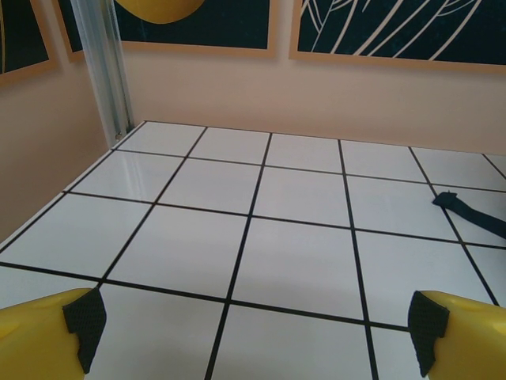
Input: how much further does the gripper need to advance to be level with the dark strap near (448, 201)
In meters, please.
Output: 0.227
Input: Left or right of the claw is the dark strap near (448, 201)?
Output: right
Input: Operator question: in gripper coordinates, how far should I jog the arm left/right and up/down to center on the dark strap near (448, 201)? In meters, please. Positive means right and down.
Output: 0.209, 0.085
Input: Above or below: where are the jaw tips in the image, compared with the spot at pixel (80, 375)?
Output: above
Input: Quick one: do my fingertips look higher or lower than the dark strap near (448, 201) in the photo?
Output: lower
